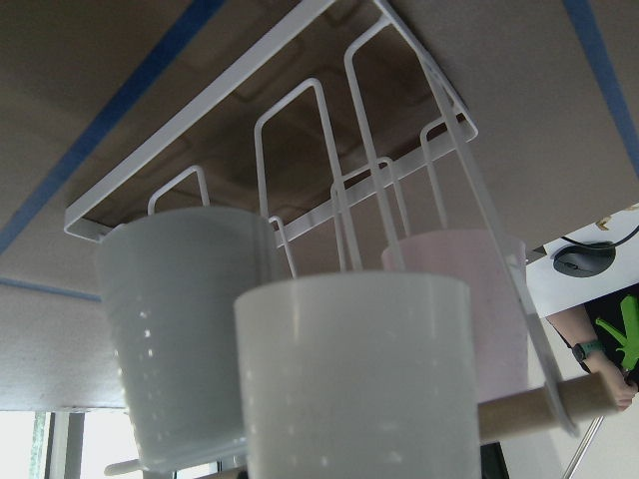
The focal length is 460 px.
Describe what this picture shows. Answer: Pale and pink cups are close to the camera by a white wire rack with a wooden rod, on a surface marked with blue lines, and part of a person's arm is visible at the right.
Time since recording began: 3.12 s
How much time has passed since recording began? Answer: 3.12 seconds
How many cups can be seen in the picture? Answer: There are three cups.
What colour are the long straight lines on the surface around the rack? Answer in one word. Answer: Blue
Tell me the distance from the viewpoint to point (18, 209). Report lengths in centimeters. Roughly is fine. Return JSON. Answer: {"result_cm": 28}
